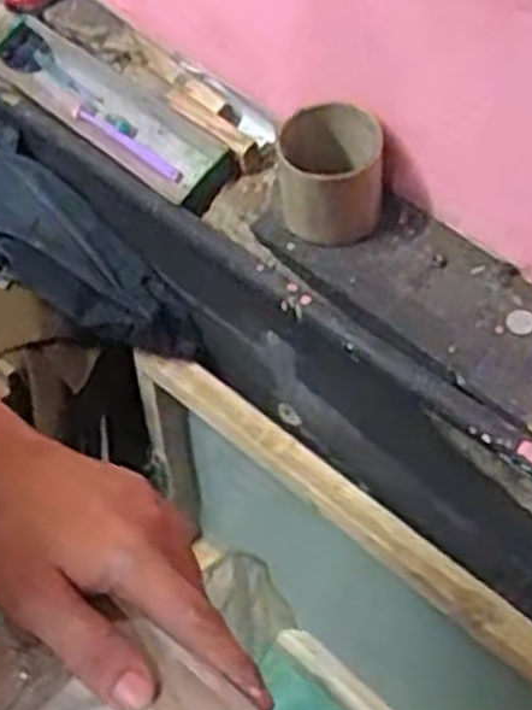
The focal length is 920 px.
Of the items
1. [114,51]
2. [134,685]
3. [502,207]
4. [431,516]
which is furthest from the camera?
[114,51]

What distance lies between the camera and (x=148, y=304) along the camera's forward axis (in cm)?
106.1

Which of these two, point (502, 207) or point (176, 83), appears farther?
point (176, 83)

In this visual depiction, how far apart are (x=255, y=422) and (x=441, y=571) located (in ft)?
0.860

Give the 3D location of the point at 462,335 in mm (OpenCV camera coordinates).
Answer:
(158, -16, 738)

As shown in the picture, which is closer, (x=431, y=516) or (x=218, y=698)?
(x=218, y=698)

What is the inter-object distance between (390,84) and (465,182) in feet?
0.356

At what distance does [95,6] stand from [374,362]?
60.5cm

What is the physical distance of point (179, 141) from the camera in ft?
3.093

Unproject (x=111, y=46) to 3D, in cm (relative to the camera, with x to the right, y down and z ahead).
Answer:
(-18.0, -35.9, 105.1)

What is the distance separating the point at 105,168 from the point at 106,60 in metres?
0.162

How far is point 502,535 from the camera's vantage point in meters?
0.820

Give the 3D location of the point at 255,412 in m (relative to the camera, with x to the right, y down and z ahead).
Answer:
(-0.011, 0.065, 1.073)

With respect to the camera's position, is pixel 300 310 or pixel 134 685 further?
pixel 300 310

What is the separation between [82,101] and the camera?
3.274ft

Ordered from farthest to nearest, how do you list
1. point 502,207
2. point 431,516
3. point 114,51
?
point 114,51, point 431,516, point 502,207

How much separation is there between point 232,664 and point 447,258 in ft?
1.529

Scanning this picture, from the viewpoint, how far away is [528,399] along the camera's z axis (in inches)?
27.51

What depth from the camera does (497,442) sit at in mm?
683

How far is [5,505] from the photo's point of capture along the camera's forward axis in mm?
406

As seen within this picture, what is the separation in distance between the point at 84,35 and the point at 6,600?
82.3 cm

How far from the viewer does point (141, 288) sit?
107.8cm

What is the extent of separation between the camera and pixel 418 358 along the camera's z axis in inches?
28.87
